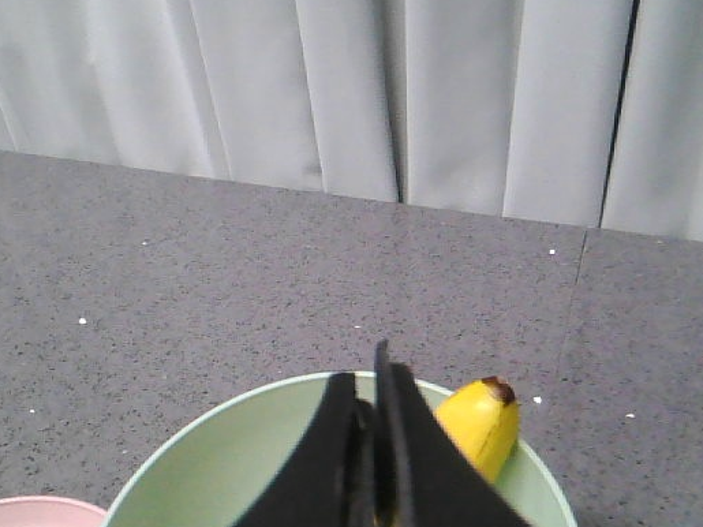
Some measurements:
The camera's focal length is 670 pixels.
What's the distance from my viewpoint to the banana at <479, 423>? Around 29.5 cm.
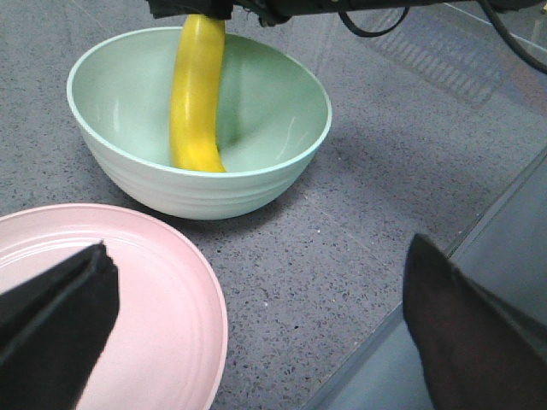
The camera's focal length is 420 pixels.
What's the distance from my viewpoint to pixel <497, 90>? Around 63.3 cm.
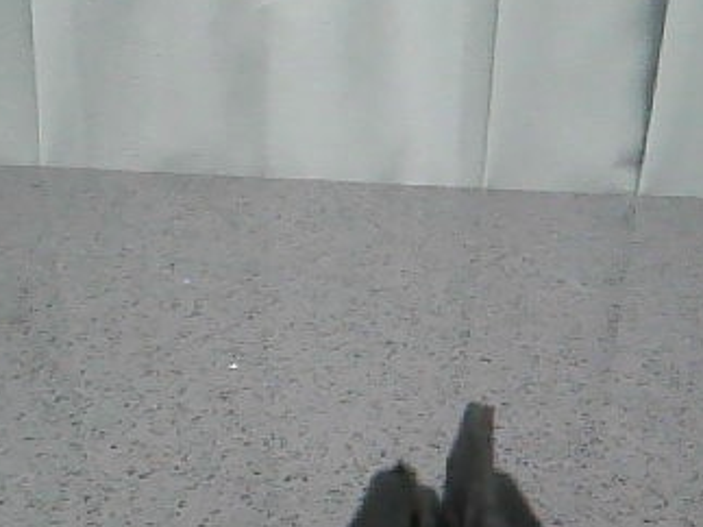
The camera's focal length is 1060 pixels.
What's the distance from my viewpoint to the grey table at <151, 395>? Around 51.4 cm.
